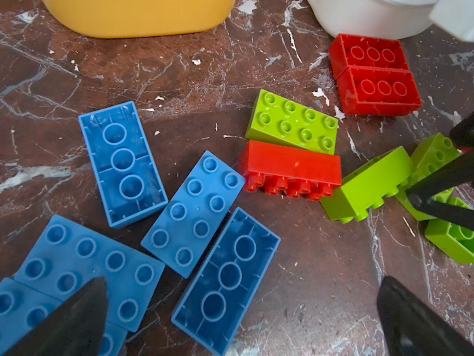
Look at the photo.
Best lateral move for the gripper to line up with the blue brick at pixel x=217, y=297: left.
The translation of the blue brick at pixel x=217, y=297 that puts it where the red lego at pixel x=297, y=172 is, in camera coordinates, is 0.048 meters right, 0.060 meters up and 0.024 meters forward.
